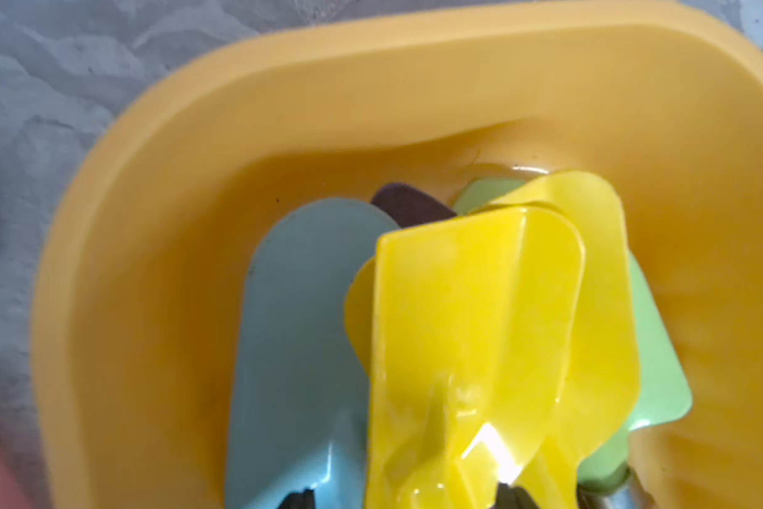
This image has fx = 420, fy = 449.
Q: If the image were wrongly displayed as its mirror image, which way would one look from the pale green blade @ (660, 376) to find the blue-grey blade @ (299, 351), right or left? Return JSON.
A: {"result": "right"}
Q: In a per-half count of items, which half's total, right or left, does the pale green blade @ (660, 376) add to? Return JSON.
A: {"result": "right"}
